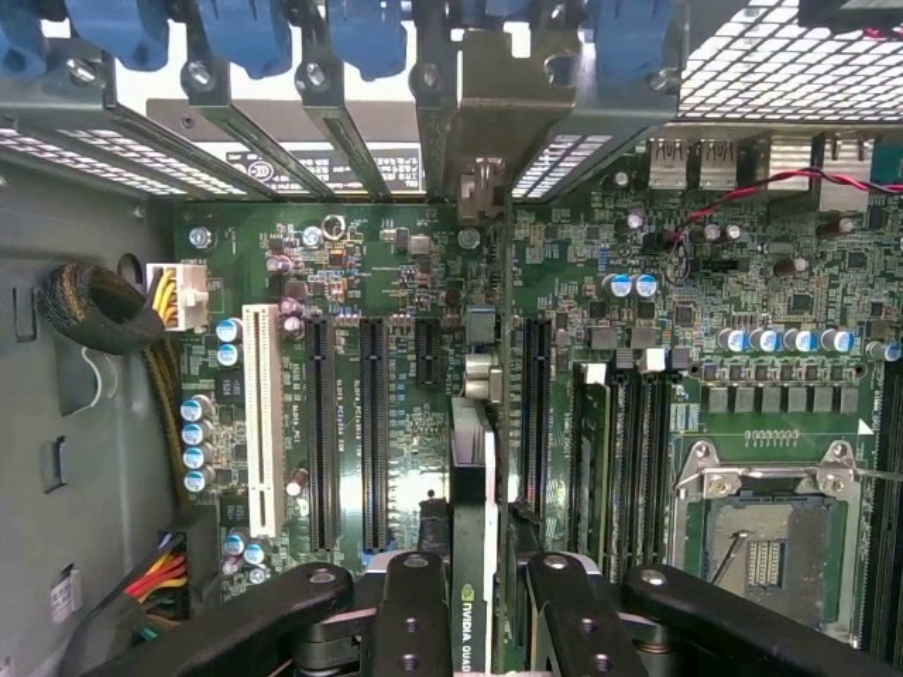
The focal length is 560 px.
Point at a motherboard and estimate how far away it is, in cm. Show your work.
Position in the image: (679, 398)
Endpoints: (185, 440), (881, 409)
Size in the image = √((881 - 185)² + (440 - 409)²) = 697 px
Actual size ≈ 27.1 cm
Depth = focal length × actual size / size in the image = 560 × 27.1 / 697 = 21.8 cm
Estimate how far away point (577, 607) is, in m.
0.09
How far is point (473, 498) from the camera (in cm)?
12.9
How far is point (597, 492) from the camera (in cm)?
21.7
